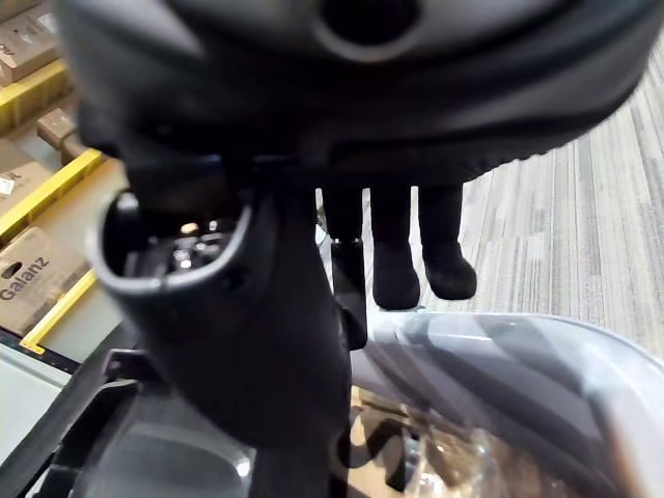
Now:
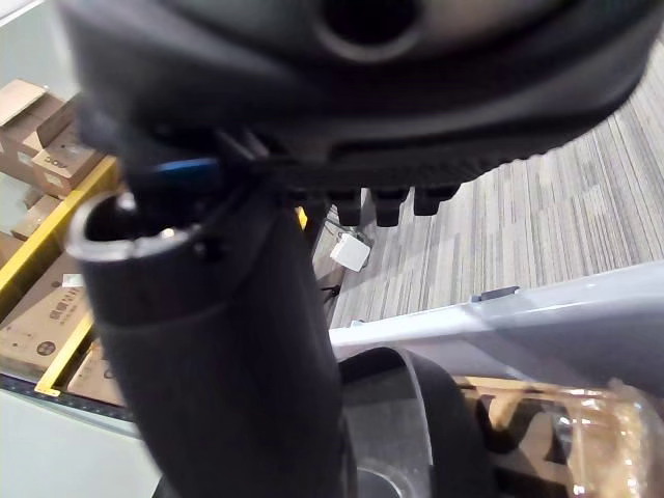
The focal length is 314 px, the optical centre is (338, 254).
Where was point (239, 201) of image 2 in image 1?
on the gripper
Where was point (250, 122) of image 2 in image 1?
on the gripper
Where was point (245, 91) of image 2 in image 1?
on the gripper
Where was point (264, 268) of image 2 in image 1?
on the gripper
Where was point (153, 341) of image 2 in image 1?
on the gripper
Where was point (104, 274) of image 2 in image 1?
on the gripper
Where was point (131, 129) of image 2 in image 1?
on the gripper
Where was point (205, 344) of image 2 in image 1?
on the gripper
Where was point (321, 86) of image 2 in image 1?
on the gripper
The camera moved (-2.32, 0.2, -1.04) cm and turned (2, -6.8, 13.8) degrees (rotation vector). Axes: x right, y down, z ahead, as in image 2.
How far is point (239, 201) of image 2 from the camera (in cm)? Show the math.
In image 1: it moves with the camera, so can't triangulate
Depth ≈ 5.3 cm
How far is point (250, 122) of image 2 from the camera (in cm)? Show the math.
In image 1: it moves with the camera, so can't triangulate
Depth ≈ 5.1 cm
